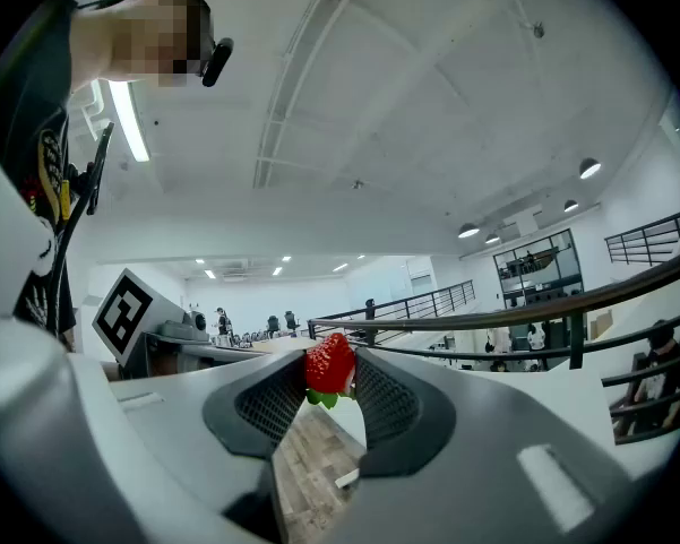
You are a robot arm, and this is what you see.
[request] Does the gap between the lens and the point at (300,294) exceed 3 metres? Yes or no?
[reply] yes
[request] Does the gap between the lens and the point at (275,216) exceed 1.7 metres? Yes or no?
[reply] yes
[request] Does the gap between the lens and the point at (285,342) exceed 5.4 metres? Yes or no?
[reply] no
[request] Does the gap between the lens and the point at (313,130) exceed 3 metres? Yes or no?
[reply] no
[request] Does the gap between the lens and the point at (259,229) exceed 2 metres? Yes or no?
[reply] yes
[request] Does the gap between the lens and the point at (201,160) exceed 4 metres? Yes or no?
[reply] no
